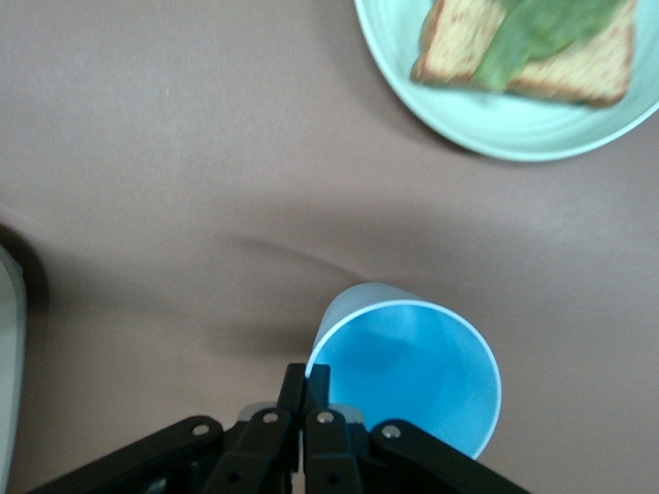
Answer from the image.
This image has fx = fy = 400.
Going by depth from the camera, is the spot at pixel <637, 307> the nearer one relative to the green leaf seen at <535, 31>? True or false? false
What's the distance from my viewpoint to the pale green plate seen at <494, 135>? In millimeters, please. 225
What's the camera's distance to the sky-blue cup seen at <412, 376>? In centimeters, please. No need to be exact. 21
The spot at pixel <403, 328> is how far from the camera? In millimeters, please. 230
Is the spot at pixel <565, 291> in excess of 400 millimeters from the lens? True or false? false
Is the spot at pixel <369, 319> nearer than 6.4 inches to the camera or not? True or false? false
